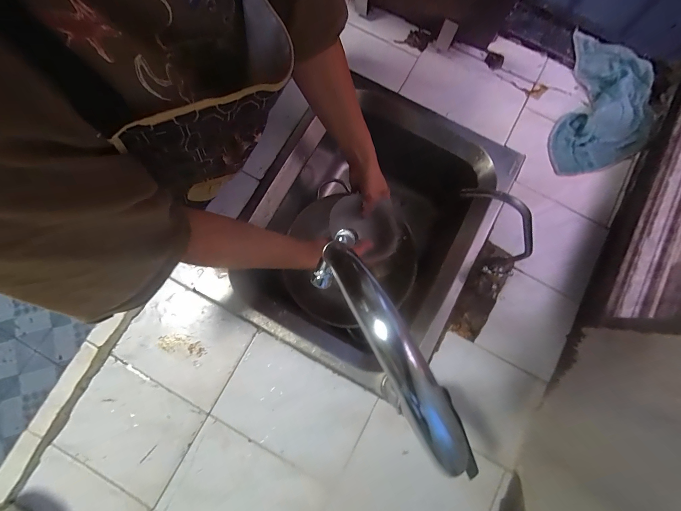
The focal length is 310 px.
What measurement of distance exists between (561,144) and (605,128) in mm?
80

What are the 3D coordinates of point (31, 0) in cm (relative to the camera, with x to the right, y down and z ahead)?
(-15.4, -12.7, 15.5)

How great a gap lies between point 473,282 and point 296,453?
1.299 feet

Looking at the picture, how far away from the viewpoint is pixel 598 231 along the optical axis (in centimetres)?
54.6

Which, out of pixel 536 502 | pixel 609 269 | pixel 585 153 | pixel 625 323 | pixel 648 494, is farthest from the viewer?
pixel 585 153

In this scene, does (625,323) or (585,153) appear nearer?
(625,323)

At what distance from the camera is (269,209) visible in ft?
1.846

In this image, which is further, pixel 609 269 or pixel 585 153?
pixel 585 153

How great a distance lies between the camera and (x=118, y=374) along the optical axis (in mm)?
497

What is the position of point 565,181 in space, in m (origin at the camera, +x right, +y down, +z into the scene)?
(0.410, -0.134, 0.566)

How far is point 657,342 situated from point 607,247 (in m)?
0.226

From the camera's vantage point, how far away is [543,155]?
0.579 metres

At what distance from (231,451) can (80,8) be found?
1.759 feet

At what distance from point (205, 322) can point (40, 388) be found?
44.09 inches

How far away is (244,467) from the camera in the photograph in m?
0.476

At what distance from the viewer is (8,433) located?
109.3 cm

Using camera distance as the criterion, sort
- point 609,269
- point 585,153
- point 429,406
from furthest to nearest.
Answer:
point 585,153, point 609,269, point 429,406

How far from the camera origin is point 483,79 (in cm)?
60.5

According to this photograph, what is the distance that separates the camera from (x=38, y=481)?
1.528 feet

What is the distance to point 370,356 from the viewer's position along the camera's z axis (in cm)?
51.0

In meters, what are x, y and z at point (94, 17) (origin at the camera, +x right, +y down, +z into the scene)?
(-0.142, -0.138, 0.180)

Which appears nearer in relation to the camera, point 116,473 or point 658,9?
point 116,473

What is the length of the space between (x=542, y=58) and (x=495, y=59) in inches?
3.65
